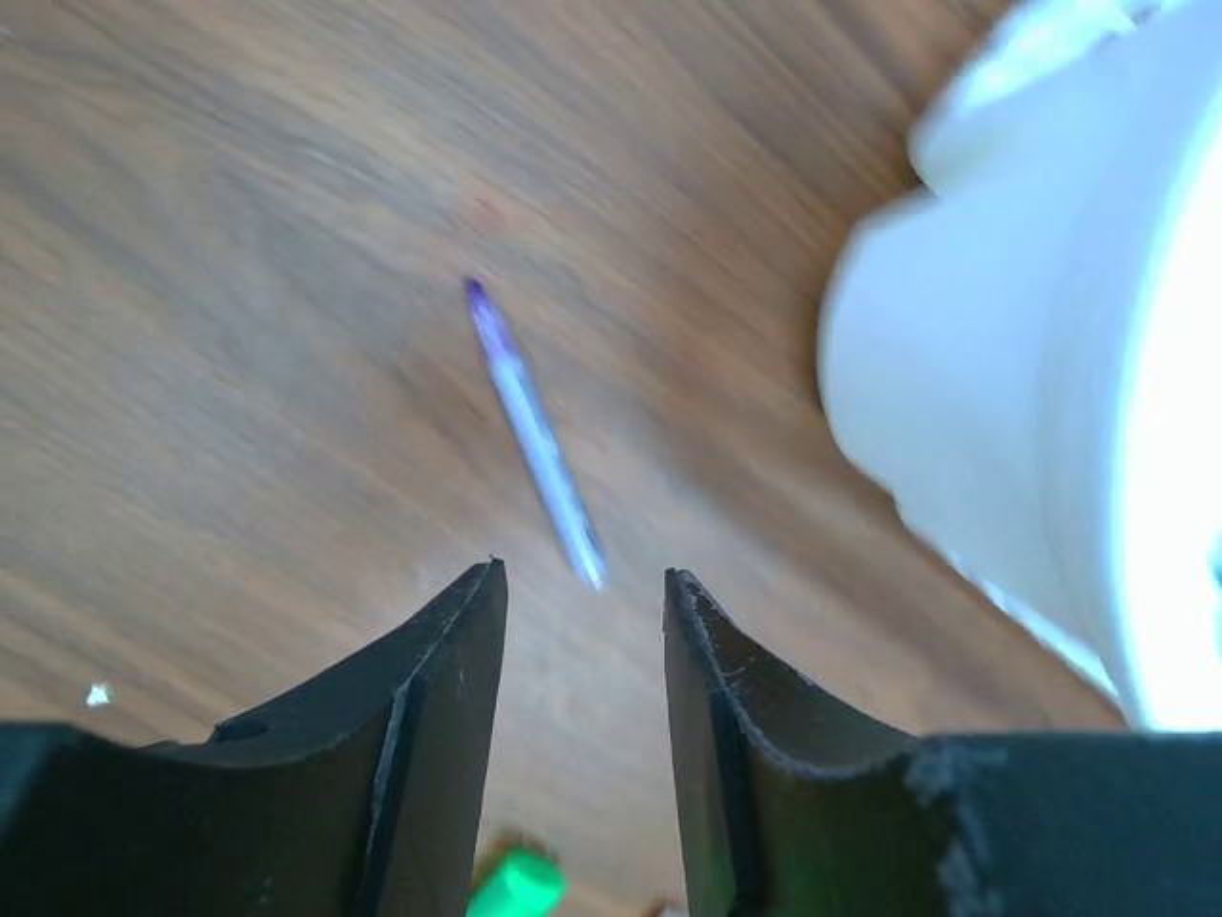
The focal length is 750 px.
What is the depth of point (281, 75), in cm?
20.7
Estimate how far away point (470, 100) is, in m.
0.217
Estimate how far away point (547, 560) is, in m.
0.250
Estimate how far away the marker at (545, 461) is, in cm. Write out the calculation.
Actual size: about 11.0 cm
Edge pixels: (469, 277), (599, 589)
Apparent size = sqrt((599 - 469)^2 + (589 - 277)^2) = 338 px
Depth = focal length * actual size / apparent size = 750 * 11.0 / 338 = 24.4 cm
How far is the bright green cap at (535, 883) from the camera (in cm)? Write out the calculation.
Actual size: about 2.9 cm
Edge pixels: (484, 883), (564, 883)
Apparent size = 564 - 484 = 80 px
Depth = focal length * actual size / apparent size = 750 * 2.9 / 80 = 27.2 cm
